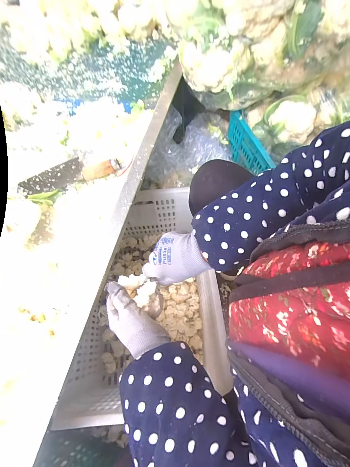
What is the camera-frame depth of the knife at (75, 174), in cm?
50.7
